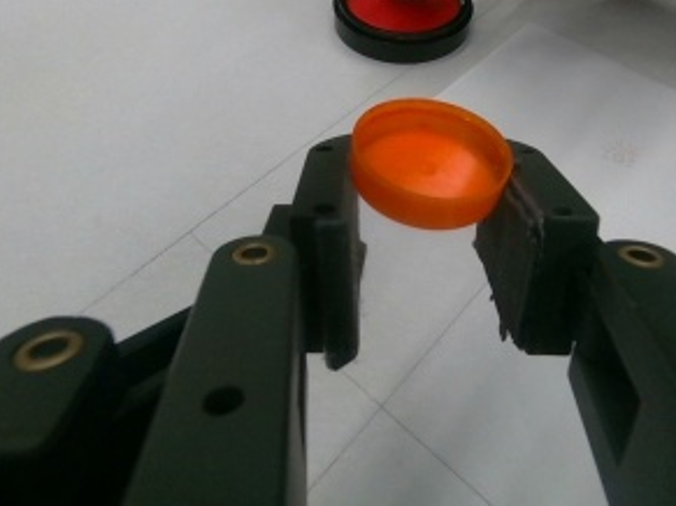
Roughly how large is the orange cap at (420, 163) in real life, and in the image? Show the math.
True size ≈ 3.2 cm
Opposite edges: (351, 163), (512, 163)
Apparent size = 512 - 351 = 161 px
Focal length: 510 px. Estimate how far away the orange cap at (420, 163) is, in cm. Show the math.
Distance from the camera = focal length × true size / apparent size = 510 × 3.2 / 161 = 10.1 cm
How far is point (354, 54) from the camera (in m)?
0.243
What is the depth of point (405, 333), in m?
0.163
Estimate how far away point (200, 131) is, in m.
0.210
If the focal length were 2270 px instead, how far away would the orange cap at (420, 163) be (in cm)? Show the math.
Distance from the camera = focal length × true size / apparent size = 2270 × 3.2 / 161 = 45.1 cm
